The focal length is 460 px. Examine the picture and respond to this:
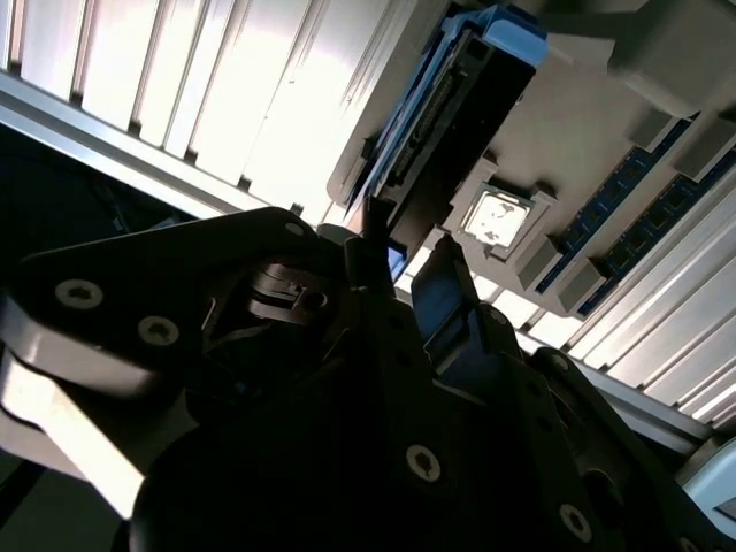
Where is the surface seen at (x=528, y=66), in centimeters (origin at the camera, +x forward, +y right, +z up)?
(12.7, 4.5, 5.8)

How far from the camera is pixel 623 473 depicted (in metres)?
0.09

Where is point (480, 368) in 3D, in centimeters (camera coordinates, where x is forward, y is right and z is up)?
(10.5, 2.6, -2.2)

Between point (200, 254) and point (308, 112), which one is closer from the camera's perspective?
point (200, 254)

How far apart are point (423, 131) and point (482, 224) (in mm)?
167

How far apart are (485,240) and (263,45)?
185 millimetres

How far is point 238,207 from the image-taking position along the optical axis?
0.33 meters

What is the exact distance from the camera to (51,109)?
0.30 metres

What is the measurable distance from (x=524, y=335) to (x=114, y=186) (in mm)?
1203

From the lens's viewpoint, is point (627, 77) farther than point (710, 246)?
No

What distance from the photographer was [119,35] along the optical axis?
0.899ft

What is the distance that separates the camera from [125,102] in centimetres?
29.4

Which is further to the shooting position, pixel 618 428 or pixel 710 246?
pixel 710 246

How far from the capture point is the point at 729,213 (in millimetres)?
299

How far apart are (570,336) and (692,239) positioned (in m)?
0.11

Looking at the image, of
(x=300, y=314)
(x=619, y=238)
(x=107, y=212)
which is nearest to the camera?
(x=300, y=314)

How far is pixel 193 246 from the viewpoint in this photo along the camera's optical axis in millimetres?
91

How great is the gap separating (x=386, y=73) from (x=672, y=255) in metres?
0.23

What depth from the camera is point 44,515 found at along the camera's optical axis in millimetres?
1062

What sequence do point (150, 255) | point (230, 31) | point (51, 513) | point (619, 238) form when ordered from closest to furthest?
point (150, 255) → point (230, 31) → point (619, 238) → point (51, 513)

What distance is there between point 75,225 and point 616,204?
4.613ft

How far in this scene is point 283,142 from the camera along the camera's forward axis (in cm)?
30.0

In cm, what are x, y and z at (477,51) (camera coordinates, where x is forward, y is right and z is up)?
(12.8, 3.1, 6.3)
